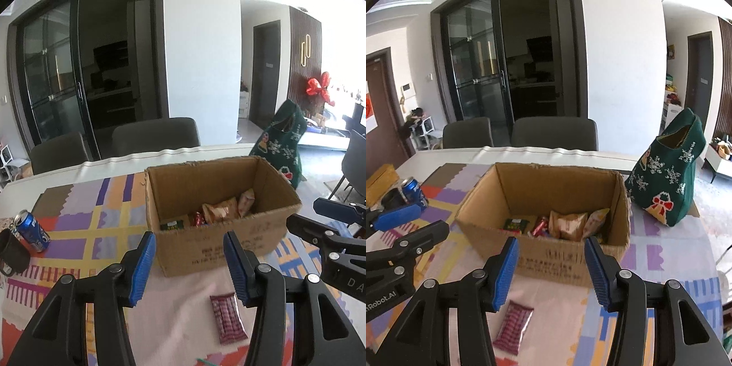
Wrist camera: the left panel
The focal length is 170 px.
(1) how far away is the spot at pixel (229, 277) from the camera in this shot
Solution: ~0.283 m
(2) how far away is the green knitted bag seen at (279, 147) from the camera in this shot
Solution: ~0.393 m
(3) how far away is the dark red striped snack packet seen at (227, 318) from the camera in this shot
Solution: ~0.213 m
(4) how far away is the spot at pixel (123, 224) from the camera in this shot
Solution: ~0.400 m
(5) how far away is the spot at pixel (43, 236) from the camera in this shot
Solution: ~0.323 m
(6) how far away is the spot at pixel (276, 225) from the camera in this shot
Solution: ~0.235 m
